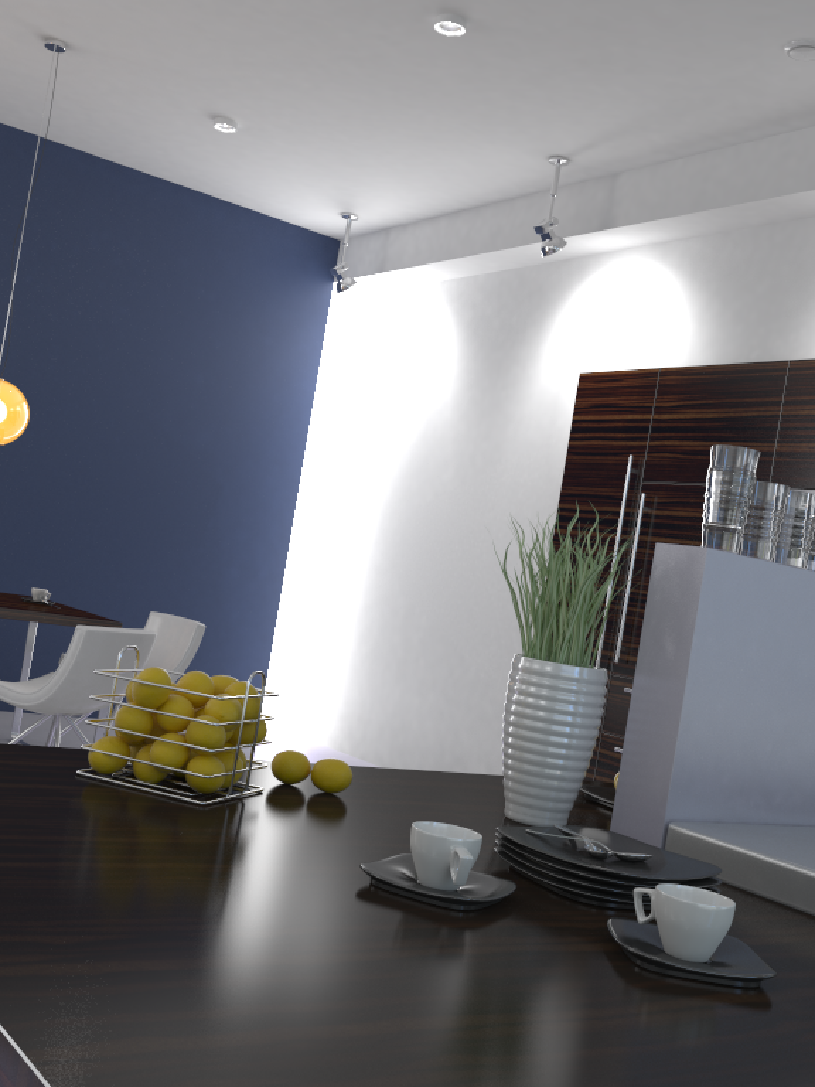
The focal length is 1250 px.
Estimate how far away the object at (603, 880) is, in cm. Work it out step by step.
Edges: (506, 860), (718, 880)
Physical size ≈ 25.9 cm
Size in the image = sqrt((718 - 506)^2 + (880 - 860)^2) = 213 px
Depth = focal length * physical size / size in the image = 1250 * 25.9 / 213 = 152.0 cm
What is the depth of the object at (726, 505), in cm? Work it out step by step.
Edges: (733, 469), (720, 550)
Physical size ≈ 12.2 cm
Size in the image = sqrt((733 - 720)^2 + (550 - 469)^2) = 82 px
Depth = focal length * physical size / size in the image = 1250 * 12.2 / 82 = 186.0 cm
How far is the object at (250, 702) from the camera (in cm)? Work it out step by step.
Edges: (246, 681), (246, 719)
Physical size ≈ 5.3 cm
Size in the image = 719 - 681 = 38 px
Depth = focal length * physical size / size in the image = 1250 * 5.3 / 38 = 174.3 cm
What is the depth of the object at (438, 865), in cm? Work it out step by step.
Edges: (362, 864), (505, 896)
Physical size ≈ 16.0 cm
Size in the image = sqrt((505 - 362)^2 + (896 - 864)^2) = 147 px
Depth = focal length * physical size / size in the image = 1250 * 16.0 / 147 = 136.1 cm
